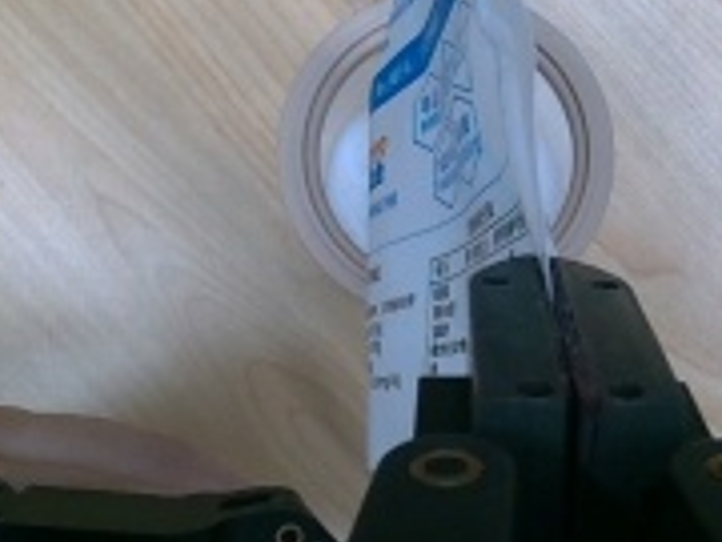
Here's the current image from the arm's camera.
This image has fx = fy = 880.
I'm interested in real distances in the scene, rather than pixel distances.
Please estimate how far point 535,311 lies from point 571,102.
about 11.5cm
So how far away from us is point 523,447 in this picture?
about 8.1cm
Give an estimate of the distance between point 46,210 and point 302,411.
about 11.0cm
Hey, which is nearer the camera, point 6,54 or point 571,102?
point 571,102
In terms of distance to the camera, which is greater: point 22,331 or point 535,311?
point 22,331
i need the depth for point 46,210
about 31.0cm
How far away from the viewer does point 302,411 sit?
about 29.9cm
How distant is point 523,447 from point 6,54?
about 28.3cm
